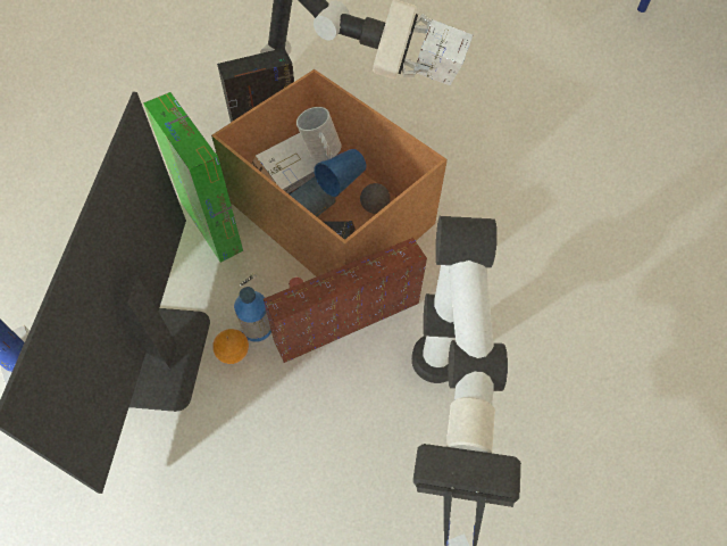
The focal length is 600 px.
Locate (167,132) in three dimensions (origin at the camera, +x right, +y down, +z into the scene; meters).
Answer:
(-0.375, -0.268, 1.150)

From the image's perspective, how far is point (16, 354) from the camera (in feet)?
3.398

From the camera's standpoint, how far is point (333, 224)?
135.9 centimetres

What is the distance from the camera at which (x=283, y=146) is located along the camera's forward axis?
135.6cm

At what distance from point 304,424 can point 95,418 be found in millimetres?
379

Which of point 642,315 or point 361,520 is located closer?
point 361,520

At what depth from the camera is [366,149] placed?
143.3 cm

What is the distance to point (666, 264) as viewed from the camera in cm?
137.7

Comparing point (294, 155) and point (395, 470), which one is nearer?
point (395, 470)

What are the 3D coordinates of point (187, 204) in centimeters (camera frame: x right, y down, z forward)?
(-39.5, -15.5, 135.5)

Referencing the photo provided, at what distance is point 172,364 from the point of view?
1.217 metres

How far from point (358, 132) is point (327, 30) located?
235 mm

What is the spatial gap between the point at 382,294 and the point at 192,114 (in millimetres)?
804

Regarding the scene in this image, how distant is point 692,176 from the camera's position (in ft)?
4.993

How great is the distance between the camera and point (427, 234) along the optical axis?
141.3cm

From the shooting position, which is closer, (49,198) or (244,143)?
(244,143)

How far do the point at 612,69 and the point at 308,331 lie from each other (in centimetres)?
122.4

